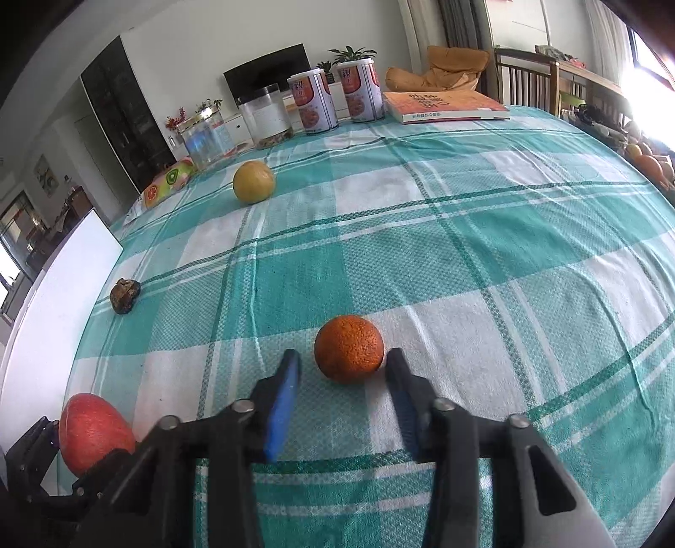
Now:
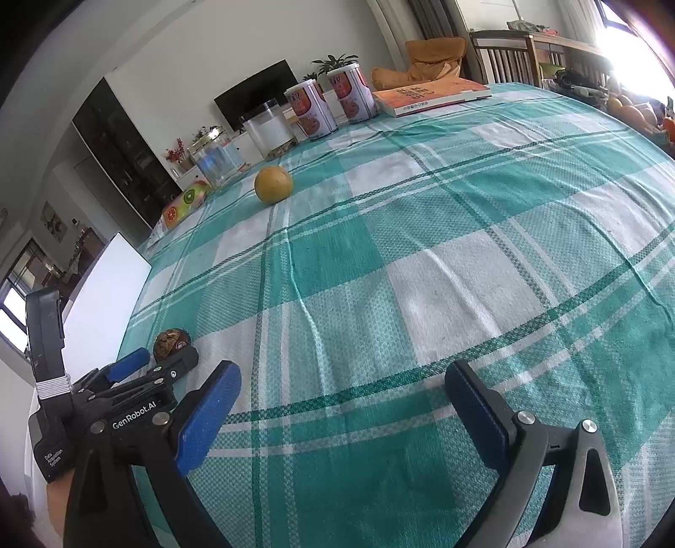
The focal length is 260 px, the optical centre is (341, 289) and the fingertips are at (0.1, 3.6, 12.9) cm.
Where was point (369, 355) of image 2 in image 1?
[320, 428]
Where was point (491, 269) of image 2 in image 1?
[478, 347]
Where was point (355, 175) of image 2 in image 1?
[345, 187]
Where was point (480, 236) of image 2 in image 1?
[474, 299]
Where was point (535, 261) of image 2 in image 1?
[530, 344]
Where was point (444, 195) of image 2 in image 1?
[441, 234]
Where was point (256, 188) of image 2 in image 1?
[235, 184]
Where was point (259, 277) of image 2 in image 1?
[218, 297]
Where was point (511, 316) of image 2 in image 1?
[488, 411]
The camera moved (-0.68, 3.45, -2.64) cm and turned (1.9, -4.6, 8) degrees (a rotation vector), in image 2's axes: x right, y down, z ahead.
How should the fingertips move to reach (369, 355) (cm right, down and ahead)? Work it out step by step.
Same point in image 1: (320, 428)
Lens distortion: too large to triangulate
Estimated depth ≈ 13.4 cm
Right of the camera = (x - centre x) * depth / focal length = (369 - 341) * 13.4 / 260 = 1.4 cm
Down from the camera = (y - centre y) * depth / focal length = (355 - 289) * 13.4 / 260 = 3.4 cm
Offset = (right, down, depth) - fingertips = (1.4, 3.4, 13.4) - (0.1, 3.6, 12.9) = (1.3, -0.2, 0.5) cm
Between the fingers? maybe
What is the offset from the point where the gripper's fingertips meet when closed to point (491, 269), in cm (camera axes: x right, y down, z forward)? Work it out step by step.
Same point in image 1: (478, 347)
Lens distortion: too large to triangulate
Estimated depth ≈ 13.6 cm
Right of the camera ≈ 8.9 cm
Down from the camera ≈ -1.2 cm
Offset = (right, down, depth) - fingertips = (8.9, -1.2, 13.6) - (0.1, 3.6, 12.9) = (8.8, -4.8, 0.7) cm
Between the fingers? no
